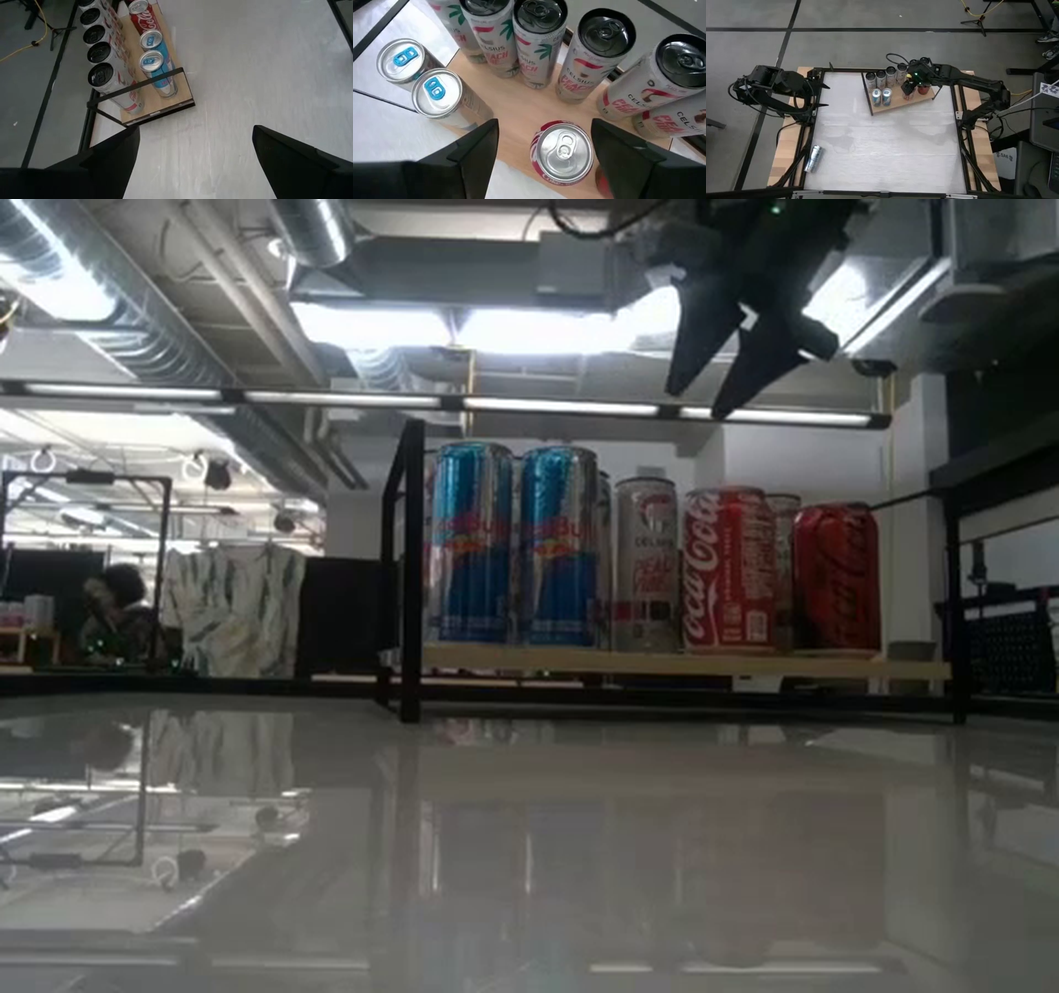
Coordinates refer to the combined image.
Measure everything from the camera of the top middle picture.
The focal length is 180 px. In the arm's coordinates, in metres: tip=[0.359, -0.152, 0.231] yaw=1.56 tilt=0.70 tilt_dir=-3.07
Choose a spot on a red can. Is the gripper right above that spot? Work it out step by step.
Red can: at (562, 150)
Where the gripper would land: (543, 141)
Error right in the picture ≈ 0.017 m
Error up in the picture ≈ -0.009 m
Picture right, in the arm's axes = (cos(yaw), sin(yaw)) = (cos(1.56), sin(1.56)) = (0.011, 1.000)
Picture up, in the arm's axes = (-sin(yaw), cos(yaw)) = (-1.000, 0.011)
Move = error right · picture right + error up · picture up = 0.017 · (0.011, 1.000) + (-0.009) · (-1.000, 0.011) = (0.009, 0.017) m
Goal = tip + move = (0.359, -0.152) + (0.009, 0.017) = (0.368, -0.135) m
Distance to move = √(0.009² + 0.017²) = 0.019 m
Lined up (within 0.02 m)? 0.019 < 0.02, so yes
